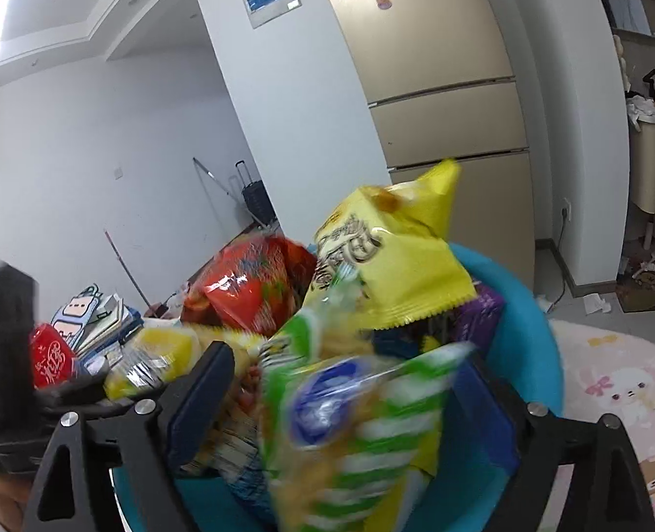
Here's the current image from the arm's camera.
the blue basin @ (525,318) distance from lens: 15.9 cm
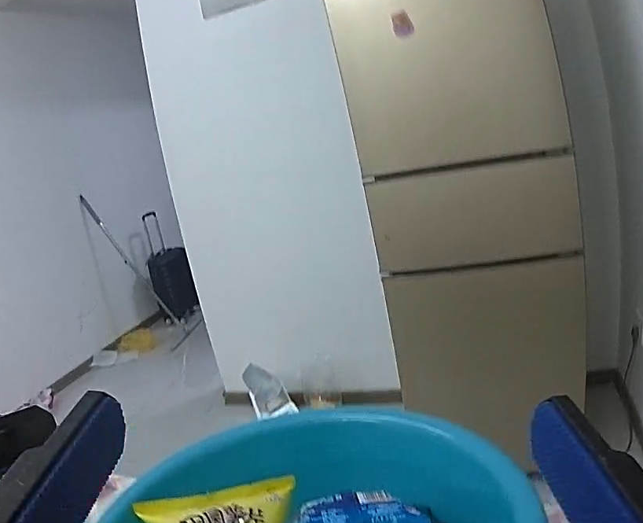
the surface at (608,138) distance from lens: 141.2 cm
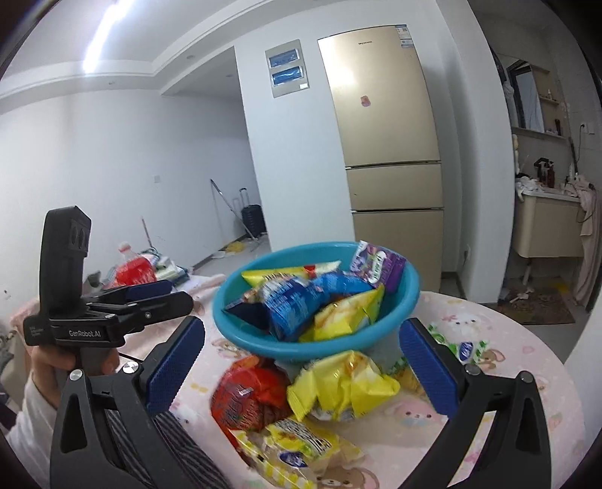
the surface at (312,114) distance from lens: 159.7 cm
